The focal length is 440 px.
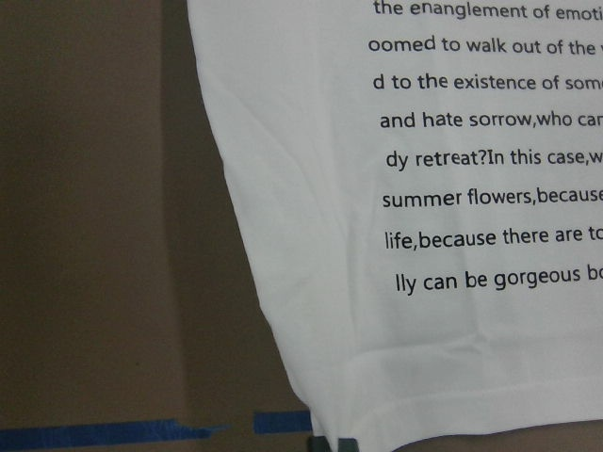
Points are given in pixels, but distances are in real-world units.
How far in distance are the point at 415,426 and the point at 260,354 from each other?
0.086 meters

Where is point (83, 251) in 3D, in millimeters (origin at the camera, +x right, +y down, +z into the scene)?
(-107, 11, 215)

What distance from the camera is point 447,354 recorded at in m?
0.228

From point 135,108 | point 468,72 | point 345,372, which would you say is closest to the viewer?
point 345,372

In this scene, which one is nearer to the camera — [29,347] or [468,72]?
[29,347]

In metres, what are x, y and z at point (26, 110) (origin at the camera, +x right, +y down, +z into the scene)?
(-0.138, -0.059, 0.219)

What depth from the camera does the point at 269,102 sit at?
0.230 meters

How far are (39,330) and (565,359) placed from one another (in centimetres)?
26.9

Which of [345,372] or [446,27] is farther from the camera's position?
[446,27]

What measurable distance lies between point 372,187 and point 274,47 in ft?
0.302

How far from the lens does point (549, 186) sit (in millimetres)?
245

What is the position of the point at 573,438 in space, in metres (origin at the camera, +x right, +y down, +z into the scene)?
(0.143, 0.111, 0.230)

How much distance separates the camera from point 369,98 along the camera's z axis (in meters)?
0.240

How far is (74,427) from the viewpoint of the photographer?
0.202 m

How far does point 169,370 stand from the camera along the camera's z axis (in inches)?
8.39

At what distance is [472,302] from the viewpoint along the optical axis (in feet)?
0.761

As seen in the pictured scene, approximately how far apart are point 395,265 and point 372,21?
13.7cm

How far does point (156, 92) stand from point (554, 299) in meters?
0.239

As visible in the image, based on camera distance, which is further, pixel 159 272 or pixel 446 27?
pixel 446 27

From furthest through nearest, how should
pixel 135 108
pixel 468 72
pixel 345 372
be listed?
pixel 468 72 → pixel 135 108 → pixel 345 372

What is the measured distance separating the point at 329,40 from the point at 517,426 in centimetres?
22.9

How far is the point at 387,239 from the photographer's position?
232mm

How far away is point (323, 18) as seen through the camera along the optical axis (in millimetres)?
242
